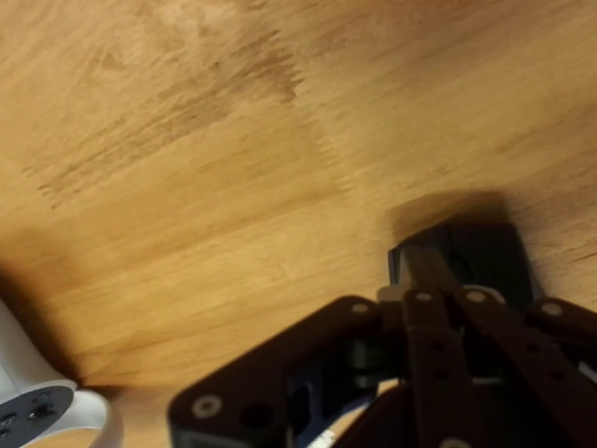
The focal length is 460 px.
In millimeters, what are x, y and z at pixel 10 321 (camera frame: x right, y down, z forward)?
(-148, 50, 250)

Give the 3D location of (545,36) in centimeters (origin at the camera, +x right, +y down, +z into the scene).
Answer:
(8.5, -6.5, 15.1)

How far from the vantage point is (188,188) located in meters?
0.21

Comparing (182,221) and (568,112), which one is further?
(182,221)

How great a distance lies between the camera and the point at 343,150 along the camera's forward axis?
7.27 inches

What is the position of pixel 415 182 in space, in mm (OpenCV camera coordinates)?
(49, -17, 186)

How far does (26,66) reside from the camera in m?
0.19

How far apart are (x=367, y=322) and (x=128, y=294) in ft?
0.55

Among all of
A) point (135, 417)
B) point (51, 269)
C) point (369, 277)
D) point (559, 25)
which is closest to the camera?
point (559, 25)

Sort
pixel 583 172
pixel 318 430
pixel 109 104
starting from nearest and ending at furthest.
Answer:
pixel 318 430
pixel 583 172
pixel 109 104

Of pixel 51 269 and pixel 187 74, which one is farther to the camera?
pixel 51 269

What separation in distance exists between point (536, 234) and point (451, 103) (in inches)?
2.76

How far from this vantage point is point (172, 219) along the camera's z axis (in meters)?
0.22

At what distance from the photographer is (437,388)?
82mm

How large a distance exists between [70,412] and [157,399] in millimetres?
54

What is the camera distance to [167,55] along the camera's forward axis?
0.18 metres

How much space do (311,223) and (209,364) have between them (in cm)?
11.3

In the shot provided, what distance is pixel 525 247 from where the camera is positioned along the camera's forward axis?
193mm

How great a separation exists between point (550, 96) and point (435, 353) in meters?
0.12

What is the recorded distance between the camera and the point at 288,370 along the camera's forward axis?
0.10 metres

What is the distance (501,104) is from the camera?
165mm

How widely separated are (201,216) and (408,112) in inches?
4.07
